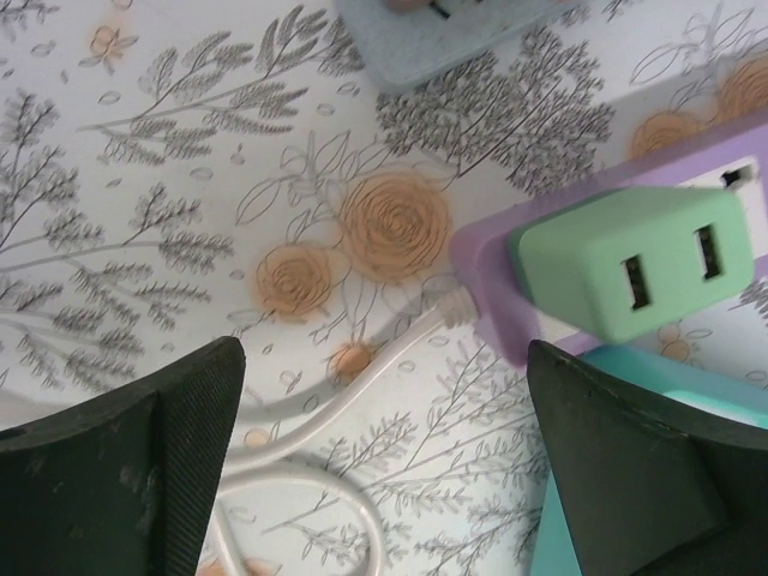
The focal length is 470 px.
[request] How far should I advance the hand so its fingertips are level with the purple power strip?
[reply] ~0.7 cm
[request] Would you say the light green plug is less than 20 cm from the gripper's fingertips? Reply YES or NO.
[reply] YES
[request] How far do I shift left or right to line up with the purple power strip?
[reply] 4.0 cm to the right
